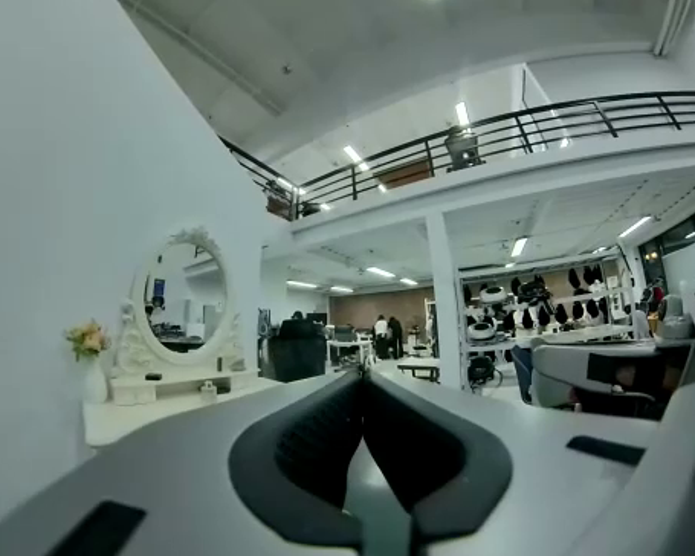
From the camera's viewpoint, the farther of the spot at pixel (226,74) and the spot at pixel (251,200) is the spot at pixel (226,74).
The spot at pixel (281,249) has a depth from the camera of 4.67 m.
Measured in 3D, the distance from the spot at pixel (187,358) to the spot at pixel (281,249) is 3.73 m.
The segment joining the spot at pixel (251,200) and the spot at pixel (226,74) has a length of 4.54 m.
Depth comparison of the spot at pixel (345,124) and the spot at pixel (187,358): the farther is the spot at pixel (345,124).
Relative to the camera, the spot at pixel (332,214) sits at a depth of 3.84 m.
